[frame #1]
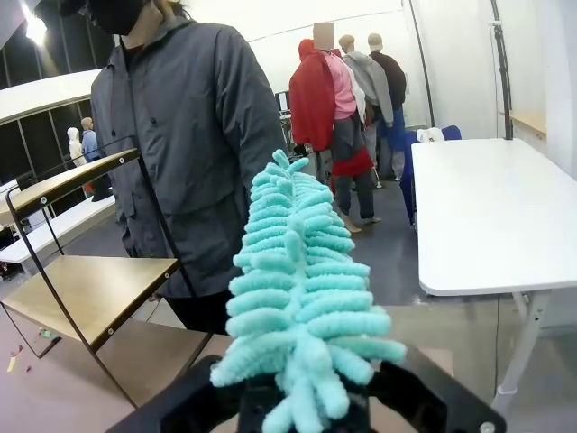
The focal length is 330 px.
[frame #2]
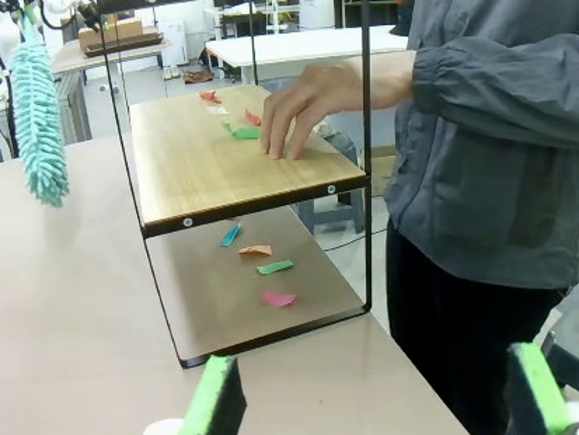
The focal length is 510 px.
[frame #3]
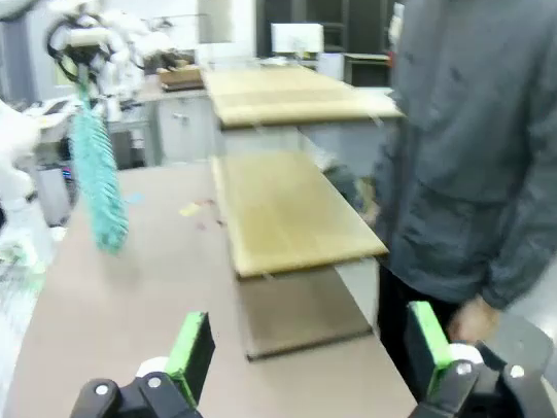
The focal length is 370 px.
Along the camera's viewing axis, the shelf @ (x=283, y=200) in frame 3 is 60 centimeters out.
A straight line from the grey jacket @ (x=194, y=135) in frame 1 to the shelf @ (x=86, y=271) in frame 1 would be 33 centimeters long.
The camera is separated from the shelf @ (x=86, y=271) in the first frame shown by 52 centimeters.
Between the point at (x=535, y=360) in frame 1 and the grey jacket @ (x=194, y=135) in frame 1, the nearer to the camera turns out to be the grey jacket @ (x=194, y=135) in frame 1.
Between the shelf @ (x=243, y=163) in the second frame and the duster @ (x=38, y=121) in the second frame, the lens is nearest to the shelf.
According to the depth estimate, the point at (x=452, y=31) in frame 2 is 52 centimeters from the camera.
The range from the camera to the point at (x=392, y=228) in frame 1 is 234 centimeters.
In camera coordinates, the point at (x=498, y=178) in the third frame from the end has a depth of 88 centimeters.
